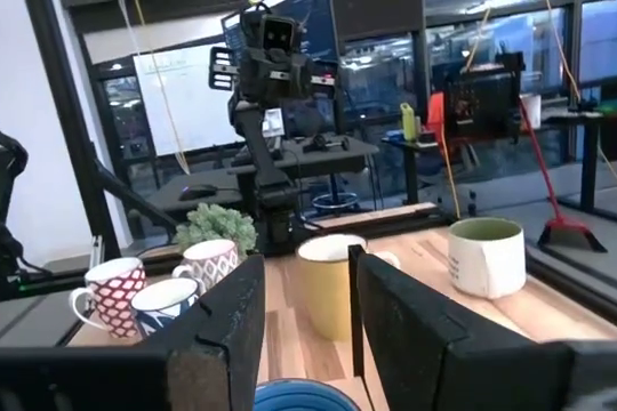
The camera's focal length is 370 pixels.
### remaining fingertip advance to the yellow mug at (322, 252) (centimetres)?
It's 34.2 cm.

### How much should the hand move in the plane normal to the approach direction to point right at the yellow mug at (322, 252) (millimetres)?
It's 45 mm to the right and 175 mm down in the gripper's frame.

